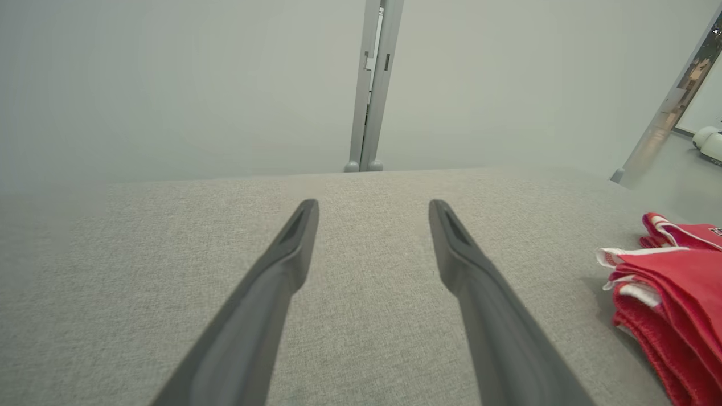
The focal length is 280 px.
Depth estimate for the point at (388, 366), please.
Somewhere near 180 millimetres.
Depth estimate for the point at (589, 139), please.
Somewhere near 914 millimetres.
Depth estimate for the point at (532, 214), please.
Somewhere near 354 millimetres.
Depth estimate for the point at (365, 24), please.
Somewhere near 544 millimetres.
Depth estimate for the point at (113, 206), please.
Somewhere near 275 millimetres.
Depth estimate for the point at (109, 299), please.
Somewhere near 190 millimetres.
